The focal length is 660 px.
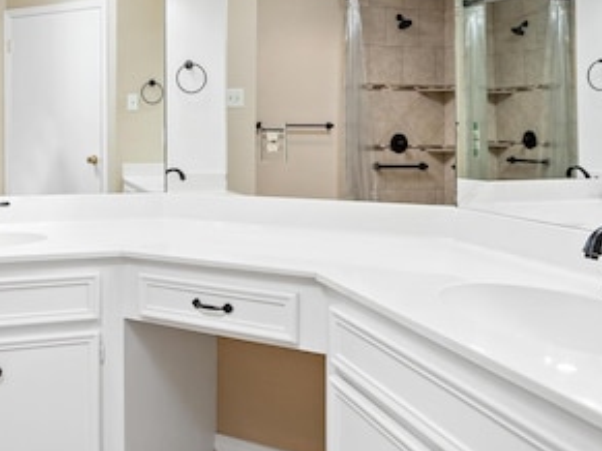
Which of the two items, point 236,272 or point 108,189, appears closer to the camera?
point 236,272

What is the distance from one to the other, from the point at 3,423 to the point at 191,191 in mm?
983

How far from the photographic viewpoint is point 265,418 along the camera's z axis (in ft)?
8.27

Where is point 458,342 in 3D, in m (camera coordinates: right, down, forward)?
(0.25, 0.18, 1.14)

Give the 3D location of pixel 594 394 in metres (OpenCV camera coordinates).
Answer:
(0.37, 0.21, 0.94)

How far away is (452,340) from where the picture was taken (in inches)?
45.7

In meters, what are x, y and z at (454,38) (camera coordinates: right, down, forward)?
(0.46, -0.58, 2.06)

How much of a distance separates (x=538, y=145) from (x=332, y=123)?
0.67 meters

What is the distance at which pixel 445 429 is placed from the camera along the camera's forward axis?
124 centimetres

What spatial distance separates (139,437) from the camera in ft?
6.78

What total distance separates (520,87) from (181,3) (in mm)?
1191

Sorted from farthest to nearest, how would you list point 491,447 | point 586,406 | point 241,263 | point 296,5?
point 296,5
point 241,263
point 491,447
point 586,406

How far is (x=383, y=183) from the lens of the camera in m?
2.22

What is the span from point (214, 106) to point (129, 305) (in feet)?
2.58

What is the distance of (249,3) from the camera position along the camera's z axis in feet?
7.29

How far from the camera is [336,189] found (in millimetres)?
2270

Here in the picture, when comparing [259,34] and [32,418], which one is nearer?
[32,418]

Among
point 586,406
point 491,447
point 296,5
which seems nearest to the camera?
point 586,406

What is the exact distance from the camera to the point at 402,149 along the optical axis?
2.18 m

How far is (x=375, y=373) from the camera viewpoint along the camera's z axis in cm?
146

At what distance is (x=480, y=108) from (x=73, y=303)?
4.30ft

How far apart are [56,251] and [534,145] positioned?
1335mm

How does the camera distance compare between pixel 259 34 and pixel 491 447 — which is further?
pixel 259 34
